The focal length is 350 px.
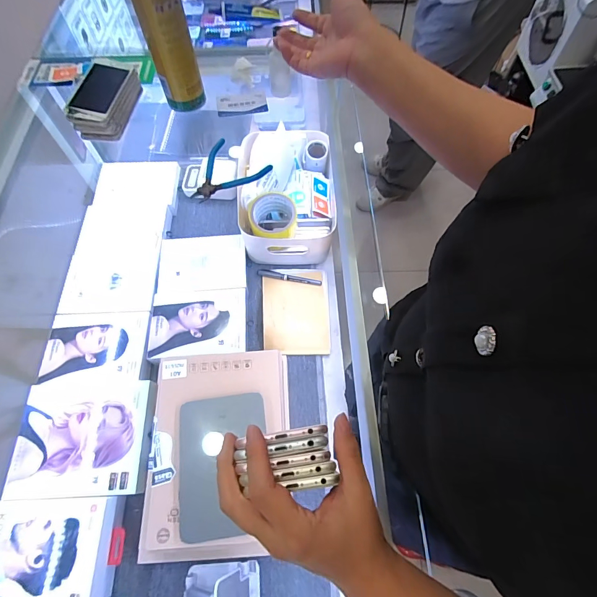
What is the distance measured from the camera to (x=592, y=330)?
5.66 inches

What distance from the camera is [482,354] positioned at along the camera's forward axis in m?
0.170

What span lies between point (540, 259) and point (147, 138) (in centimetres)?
105.3

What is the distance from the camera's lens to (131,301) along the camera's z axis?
0.681 metres

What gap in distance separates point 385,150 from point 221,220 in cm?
112.6

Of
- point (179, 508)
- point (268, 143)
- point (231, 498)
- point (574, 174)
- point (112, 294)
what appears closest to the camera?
point (574, 174)

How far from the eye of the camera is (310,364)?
671 mm

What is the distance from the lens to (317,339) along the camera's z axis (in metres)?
0.689

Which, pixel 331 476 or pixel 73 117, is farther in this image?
pixel 73 117

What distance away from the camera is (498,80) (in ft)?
5.386

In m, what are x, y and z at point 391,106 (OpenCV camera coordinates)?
(0.098, -0.202, 0.369)

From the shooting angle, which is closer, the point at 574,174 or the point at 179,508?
the point at 574,174

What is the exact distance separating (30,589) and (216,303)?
1.588 feet

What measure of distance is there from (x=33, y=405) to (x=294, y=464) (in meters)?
0.572

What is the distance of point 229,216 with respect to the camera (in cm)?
82.5

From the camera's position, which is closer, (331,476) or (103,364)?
(331,476)

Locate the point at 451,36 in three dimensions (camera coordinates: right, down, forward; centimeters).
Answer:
(43.3, -74.4, 99.3)

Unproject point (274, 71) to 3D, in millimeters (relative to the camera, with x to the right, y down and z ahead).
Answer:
(-38, -362, 556)

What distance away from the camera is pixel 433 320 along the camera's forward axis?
0.211 meters

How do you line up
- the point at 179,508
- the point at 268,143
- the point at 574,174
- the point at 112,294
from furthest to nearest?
the point at 268,143 → the point at 112,294 → the point at 179,508 → the point at 574,174

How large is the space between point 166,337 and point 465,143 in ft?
1.838

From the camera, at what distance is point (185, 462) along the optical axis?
1.759 feet

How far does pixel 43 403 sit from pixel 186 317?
27.1cm
